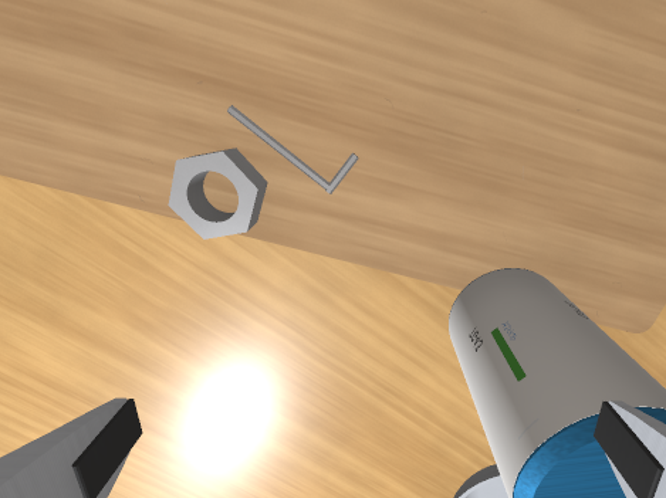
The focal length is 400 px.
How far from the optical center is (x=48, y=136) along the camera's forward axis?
0.711 feet

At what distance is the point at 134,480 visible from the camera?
0.954 ft

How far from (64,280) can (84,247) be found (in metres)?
0.03

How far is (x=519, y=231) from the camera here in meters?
0.21

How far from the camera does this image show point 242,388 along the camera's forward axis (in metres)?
0.26

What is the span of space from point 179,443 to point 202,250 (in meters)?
0.14

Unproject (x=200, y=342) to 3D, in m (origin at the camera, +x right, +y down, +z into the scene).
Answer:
(-0.080, 0.058, 0.249)

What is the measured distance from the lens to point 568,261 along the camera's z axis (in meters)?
0.21

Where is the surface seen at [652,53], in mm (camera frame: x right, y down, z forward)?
(147, -90, 179)

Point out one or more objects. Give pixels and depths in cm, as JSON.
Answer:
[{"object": "hex key", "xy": [293, 156], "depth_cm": 20.5}, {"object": "nut", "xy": [198, 203], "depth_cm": 20.8}, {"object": "can", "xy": [554, 410], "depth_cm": 11.6}]

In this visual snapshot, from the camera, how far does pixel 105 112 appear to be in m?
0.21

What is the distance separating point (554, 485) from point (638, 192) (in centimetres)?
16.3

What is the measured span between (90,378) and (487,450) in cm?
26.7

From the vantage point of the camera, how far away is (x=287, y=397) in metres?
0.26

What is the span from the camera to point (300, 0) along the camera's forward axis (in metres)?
0.19
